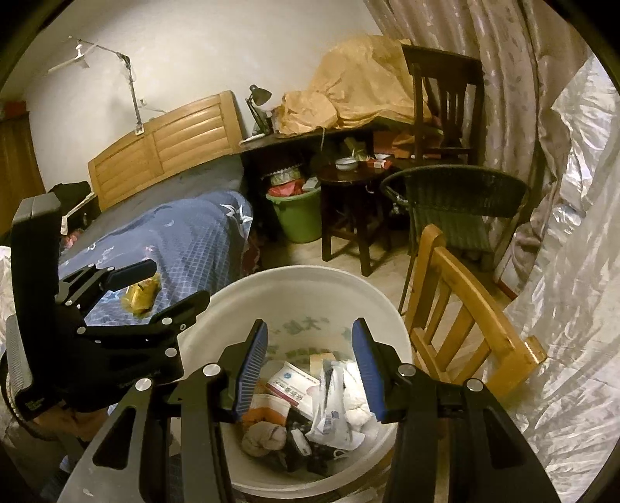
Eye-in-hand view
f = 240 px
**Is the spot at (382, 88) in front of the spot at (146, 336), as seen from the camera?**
Nope

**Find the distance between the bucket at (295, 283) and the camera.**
12.0 inches

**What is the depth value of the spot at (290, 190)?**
47.2 inches

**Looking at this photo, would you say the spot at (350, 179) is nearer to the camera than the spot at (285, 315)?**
Nope

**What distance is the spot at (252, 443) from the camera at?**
9.6 inches

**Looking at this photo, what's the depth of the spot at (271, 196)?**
48.4 inches

